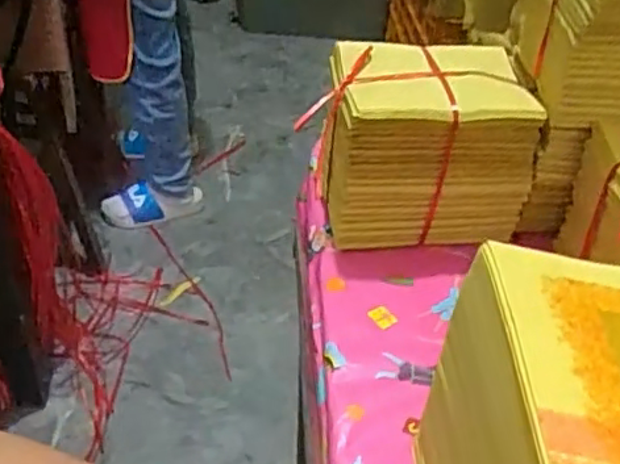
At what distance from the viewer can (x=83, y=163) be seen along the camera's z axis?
6.404 feet

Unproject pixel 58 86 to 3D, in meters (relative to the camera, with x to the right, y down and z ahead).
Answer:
(-0.500, -0.291, 1.494)

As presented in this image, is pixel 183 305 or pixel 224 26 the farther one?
pixel 224 26

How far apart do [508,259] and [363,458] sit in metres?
0.185

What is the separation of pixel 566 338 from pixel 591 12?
270mm

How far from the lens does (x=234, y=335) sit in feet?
5.112

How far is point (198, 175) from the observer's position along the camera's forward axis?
1914mm

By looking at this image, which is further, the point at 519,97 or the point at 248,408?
the point at 248,408

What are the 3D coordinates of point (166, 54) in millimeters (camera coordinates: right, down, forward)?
(-291, -361, 1512)

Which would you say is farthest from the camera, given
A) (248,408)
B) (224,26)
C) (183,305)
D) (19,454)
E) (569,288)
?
(224,26)

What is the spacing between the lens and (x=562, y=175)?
0.620 m

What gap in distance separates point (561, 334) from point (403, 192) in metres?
0.275

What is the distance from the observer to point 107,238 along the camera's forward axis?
5.726 feet

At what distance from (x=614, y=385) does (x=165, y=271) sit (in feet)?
4.589

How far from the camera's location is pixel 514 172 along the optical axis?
61.4 cm

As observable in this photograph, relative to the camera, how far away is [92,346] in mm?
1466

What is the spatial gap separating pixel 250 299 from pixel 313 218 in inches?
38.65

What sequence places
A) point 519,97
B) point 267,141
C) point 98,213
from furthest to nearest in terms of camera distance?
point 267,141 > point 98,213 > point 519,97

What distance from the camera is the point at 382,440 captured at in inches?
19.60

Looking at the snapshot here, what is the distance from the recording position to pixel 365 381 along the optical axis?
533 millimetres

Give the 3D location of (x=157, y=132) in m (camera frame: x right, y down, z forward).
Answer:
(-0.350, -0.229, 1.709)

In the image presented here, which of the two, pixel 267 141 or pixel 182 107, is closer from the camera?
pixel 182 107

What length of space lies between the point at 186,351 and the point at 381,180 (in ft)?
3.131
